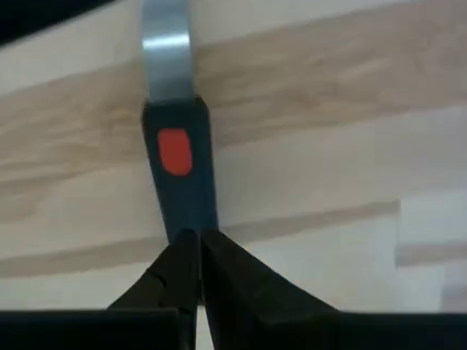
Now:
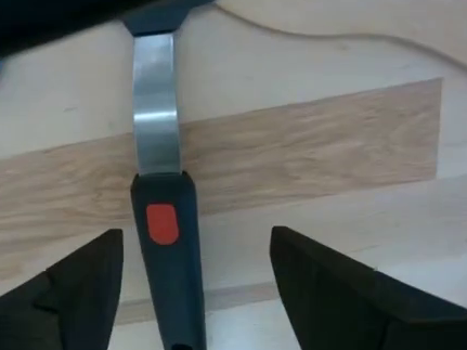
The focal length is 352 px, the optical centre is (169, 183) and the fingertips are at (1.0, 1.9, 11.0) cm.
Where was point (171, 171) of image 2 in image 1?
[183, 96]
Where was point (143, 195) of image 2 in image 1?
[154, 122]
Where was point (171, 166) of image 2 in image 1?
[183, 91]
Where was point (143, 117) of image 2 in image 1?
[152, 42]
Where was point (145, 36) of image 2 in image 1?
out of view
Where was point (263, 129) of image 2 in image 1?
[284, 49]
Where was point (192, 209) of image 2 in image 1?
[206, 136]
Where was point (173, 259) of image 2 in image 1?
[187, 189]
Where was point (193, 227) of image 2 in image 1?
[207, 155]
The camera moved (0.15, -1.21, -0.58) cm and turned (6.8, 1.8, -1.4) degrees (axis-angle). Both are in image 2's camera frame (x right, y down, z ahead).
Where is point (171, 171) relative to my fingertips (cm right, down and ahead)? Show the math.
Same point in image 1: (183, 96)
Lens distortion: small
Corrected for the turn = (183, 96) rotated by (-6.8, -1.8, 1.4) degrees = (173, 140)
Shift in y = 140 - 171 = -31 px
Pixels from centre = 140 - 183 = -43 px
Depth = (focal length · move down - pixels from centre · move ahead) / shift = (352 · (-1.21) - (-43) · (-0.58)) / (-31) = (-425.92 - 24.94) / (-31) = -450.86 / (-31) = 14.5 cm
Right of the camera = (x - centre x) · depth / focal length = (171 - 169) · 14.5 / 352 = 0.1 cm
Down from the camera = (y - centre y) · depth / focal length = (171 - 183) · 14.5 / 352 = -0.5 cm
Offset = (right, down, depth) - fingertips = (0.1, -0.5, 14.5) - (1.0, 1.9, 11.0) = (-0.9, -2.4, 3.5) cm
Between the fingers? no
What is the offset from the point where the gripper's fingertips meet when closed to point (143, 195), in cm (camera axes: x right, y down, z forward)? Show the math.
Same point in image 1: (154, 122)
Lens distortion: small
Corrected for the turn = (154, 122) rotated by (-6.8, -1.8, 1.4) degrees = (144, 164)
Shift in y = 164 - 195 = -31 px
Pixels from centre = 164 - 183 = -19 px
Depth = (focal length · move down - pixels from centre · move ahead) / shift = (352 · (-1.21) - (-19) · (-0.58)) / (-31) = (-425.92 - 11.02) / (-31) = -436.94 / (-31) = 14.1 cm
Right of the camera = (x - centre x) · depth / focal length = (143 - 169) · 14.1 / 352 = -1.0 cm
Down from the camera = (y - centre y) · depth / focal length = (195 - 183) · 14.1 / 352 = 0.5 cm
Offset = (right, down, depth) - fingertips = (-1.0, 0.5, 14.1) - (1.0, 1.9, 11.0) = (-2.0, -1.4, 3.1) cm
Between the fingers? no
